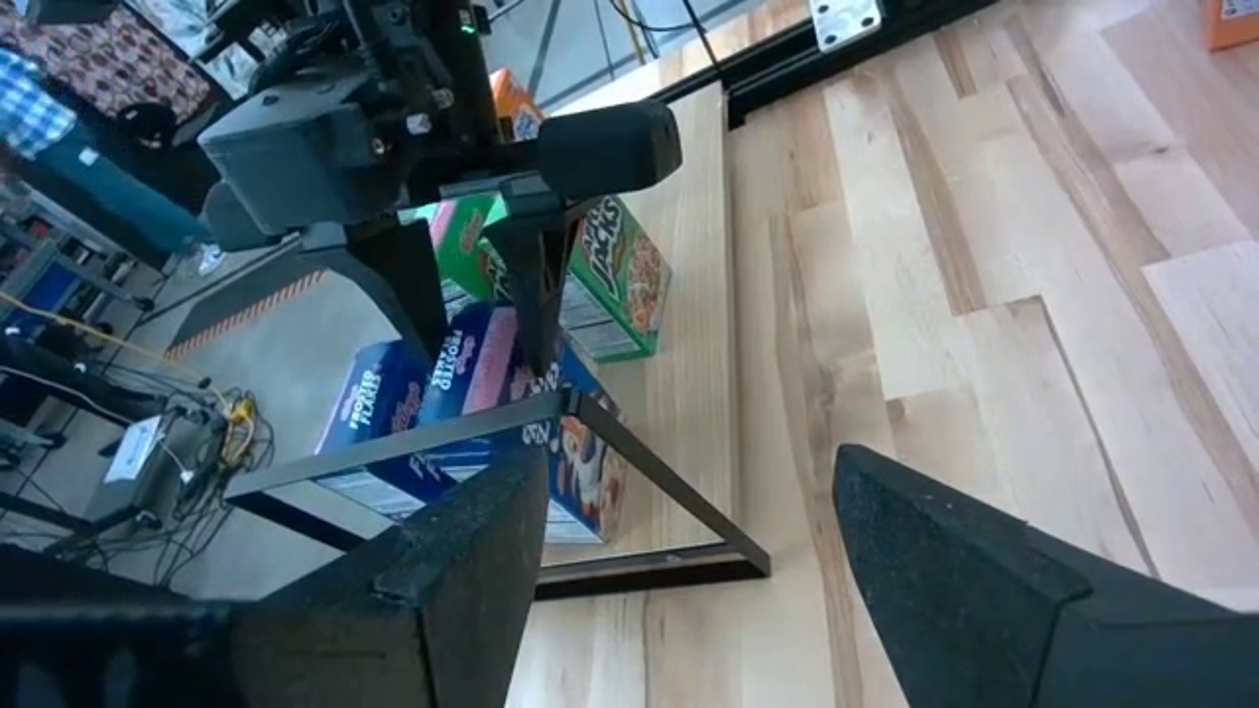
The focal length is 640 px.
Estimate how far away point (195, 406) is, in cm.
287.2
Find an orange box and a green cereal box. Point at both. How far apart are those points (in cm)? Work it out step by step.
Orange box: at (1226, 30), depth: about 35.2 cm
Green cereal box: at (618, 268), depth: about 37.4 cm
Offset across the image: about 36.2 cm
Depth offset = 37.4 - 35.2 = 2.2 cm
Straight-line distance = sqrt(offset across the image^2 + depth offset^2) = sqrt(36.2^2 + 2.2^2) = 36.3 cm
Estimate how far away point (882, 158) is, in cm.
45.1
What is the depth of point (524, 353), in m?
0.27
